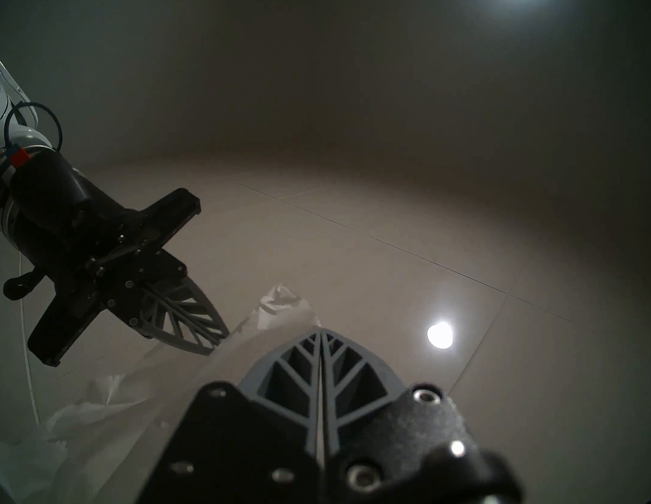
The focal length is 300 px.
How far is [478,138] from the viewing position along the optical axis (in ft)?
3.590

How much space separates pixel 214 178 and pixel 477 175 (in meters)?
0.999

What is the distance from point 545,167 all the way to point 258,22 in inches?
55.26

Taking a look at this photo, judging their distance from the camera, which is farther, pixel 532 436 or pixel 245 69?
pixel 245 69

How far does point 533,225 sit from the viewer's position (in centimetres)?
75.6

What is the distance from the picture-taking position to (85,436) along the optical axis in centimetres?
22.1

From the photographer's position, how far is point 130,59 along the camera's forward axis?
1.005 m

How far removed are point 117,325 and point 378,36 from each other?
1432 mm

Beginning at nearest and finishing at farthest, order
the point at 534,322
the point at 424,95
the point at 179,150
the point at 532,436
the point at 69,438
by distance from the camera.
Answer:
1. the point at 69,438
2. the point at 532,436
3. the point at 534,322
4. the point at 424,95
5. the point at 179,150

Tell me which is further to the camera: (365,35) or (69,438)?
(365,35)

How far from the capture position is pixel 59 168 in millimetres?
132

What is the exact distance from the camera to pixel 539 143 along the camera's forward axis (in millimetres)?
969

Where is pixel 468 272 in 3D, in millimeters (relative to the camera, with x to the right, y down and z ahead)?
(260, 37, 518)

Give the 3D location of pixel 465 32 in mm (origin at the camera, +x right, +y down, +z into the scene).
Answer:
(533, -836, 985)

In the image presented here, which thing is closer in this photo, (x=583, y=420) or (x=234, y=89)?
(x=583, y=420)

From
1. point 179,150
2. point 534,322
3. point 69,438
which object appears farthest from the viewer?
point 179,150

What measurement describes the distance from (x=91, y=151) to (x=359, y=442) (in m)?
1.446

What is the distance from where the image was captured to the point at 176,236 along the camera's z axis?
1.889ft

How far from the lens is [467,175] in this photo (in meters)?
1.160

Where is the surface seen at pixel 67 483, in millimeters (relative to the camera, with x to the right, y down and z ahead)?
(-220, 198, 177)

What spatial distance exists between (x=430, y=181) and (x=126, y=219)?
41.84 inches

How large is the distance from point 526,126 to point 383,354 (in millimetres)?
1089

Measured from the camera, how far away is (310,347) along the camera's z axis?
0.376ft
